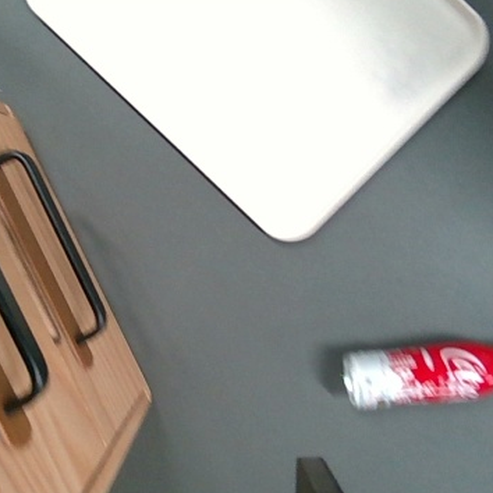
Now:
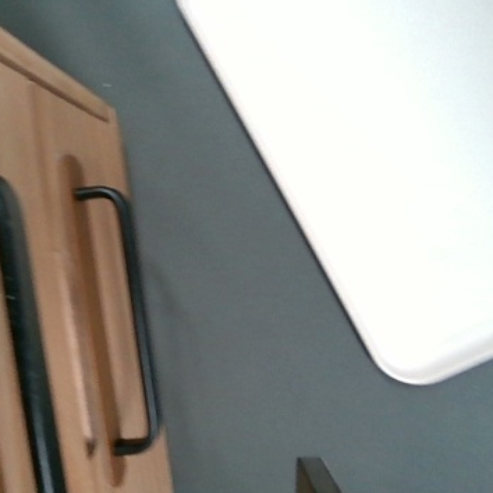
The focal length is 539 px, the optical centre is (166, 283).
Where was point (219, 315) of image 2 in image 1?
[140, 238]
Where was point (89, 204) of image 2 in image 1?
[3, 168]
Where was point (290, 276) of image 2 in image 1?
[183, 189]
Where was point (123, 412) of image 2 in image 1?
[77, 315]
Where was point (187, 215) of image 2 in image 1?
[91, 168]
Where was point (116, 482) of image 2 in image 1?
[86, 365]
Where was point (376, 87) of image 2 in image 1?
[198, 25]
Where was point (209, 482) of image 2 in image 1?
[176, 373]
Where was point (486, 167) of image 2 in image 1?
[296, 60]
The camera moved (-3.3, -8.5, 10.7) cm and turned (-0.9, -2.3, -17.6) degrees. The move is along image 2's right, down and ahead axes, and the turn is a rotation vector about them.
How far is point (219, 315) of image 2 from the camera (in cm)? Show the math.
Match in image 1: (140, 238)
Lens distortion: small
Corrected for the turn = (140, 238) rotated by (0.9, 2.3, 17.6) degrees = (177, 227)
Parallax in y = 227 - 315 = -88 px
Pixels from centre = 227 - 283 = -56 px
Depth = (focal length * move down - pixels from centre * move ahead) / parallax = (539 * (-8.5) - (-56) * 10.7) / (-88) = (-4581.5 - (-599.2)) / (-88) = -3982.3 / (-88) = 45.3 cm
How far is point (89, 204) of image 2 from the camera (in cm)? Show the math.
Match in image 1: (3, 168)
Lens distortion: small
Corrected for the turn = (3, 168) rotated by (0.9, 2.3, 17.6) degrees = (69, 120)
Parallax in y = 120 - 204 = -84 px
Pixels from centre = 120 - 283 = -163 px
Depth = (focal length * move down - pixels from centre * move ahead) / parallax = (539 * (-8.5) - (-163) * 10.7) / (-84) = (-4581.5 - (-1744.1)) / (-84) = -2837.4 / (-84) = 33.8 cm
